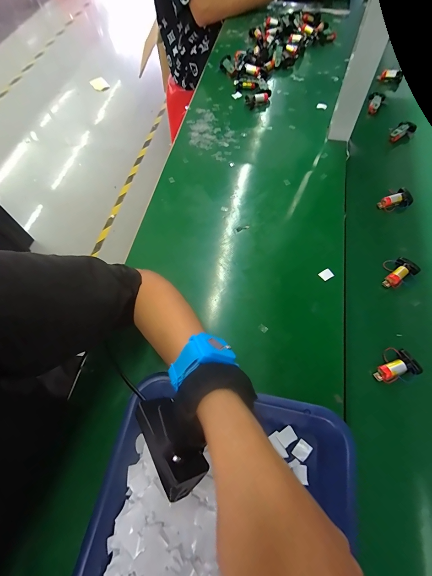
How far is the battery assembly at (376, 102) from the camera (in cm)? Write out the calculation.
Edge pixels: (379, 92), (369, 114)
Actual span ≈ 5.2 cm
Apparent span = √((379 - 369)² + (114 - 92)²) = 24 px
Focal length ≈ 270 px
Depth = focal length · actual span / apparent span = 270 · 5.2 / 24 = 58.5 cm
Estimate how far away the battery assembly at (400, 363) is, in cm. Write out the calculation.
Edge pixels: (373, 372), (422, 372)
Actual span ≈ 6.3 cm
Apparent span = 422 - 373 = 49 px
Depth = focal length · actual span / apparent span = 270 · 6.3 / 49 = 34.7 cm
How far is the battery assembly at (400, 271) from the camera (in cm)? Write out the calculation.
Edge pixels: (383, 268), (420, 268)
Actual span ≈ 5.5 cm
Apparent span = 420 - 383 = 37 px
Depth = focal length · actual span / apparent span = 270 · 5.5 / 37 = 40.1 cm
